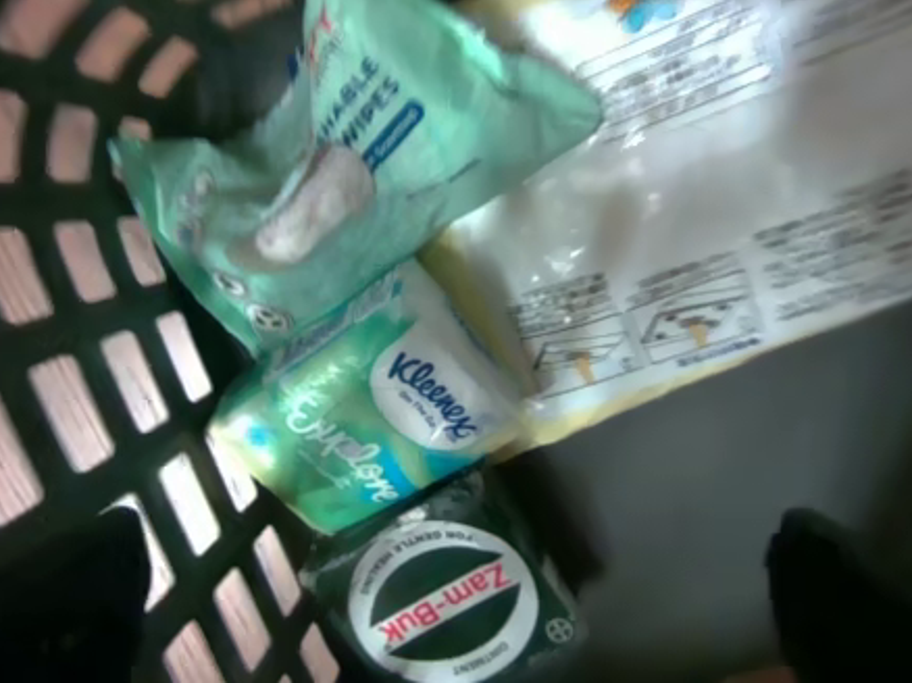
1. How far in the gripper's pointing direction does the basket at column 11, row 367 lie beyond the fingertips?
4.8 cm
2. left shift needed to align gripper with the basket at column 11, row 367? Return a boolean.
True
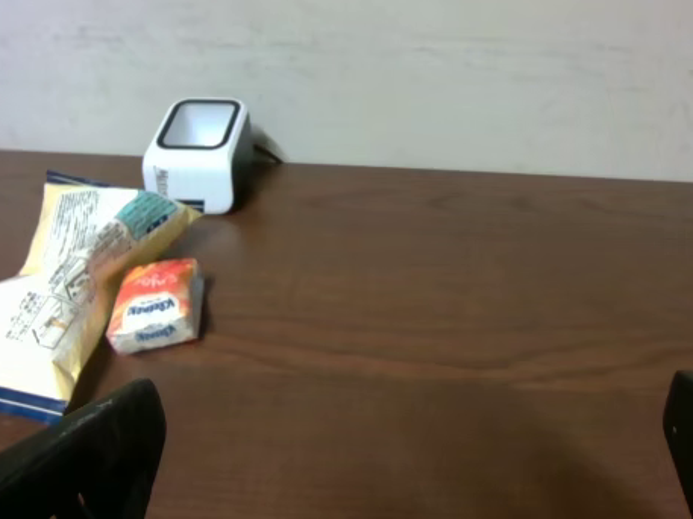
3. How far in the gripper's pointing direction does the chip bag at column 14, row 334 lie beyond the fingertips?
16.0 cm
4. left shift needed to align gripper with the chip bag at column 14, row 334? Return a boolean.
True
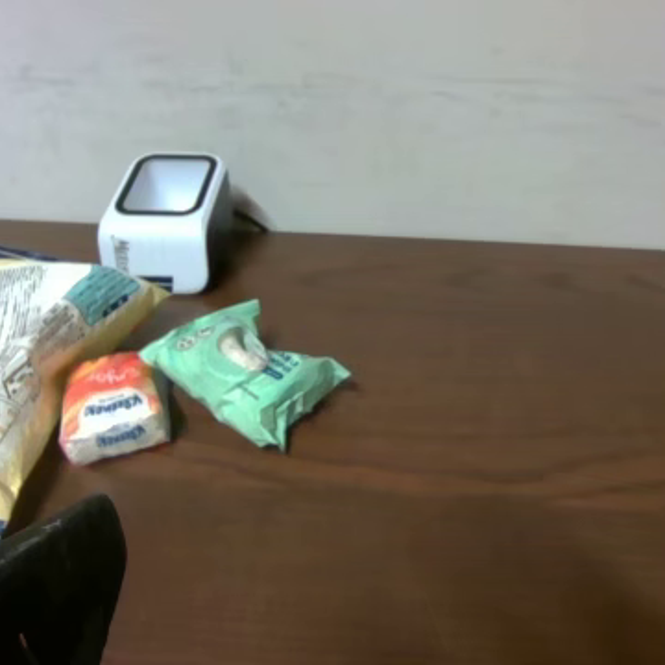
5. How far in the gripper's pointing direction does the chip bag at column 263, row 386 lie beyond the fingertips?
22.2 cm
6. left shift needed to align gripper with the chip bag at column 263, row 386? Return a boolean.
True
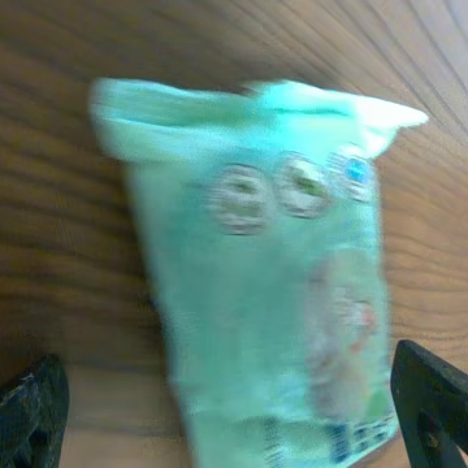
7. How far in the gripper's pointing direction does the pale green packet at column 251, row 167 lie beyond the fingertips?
1.6 cm
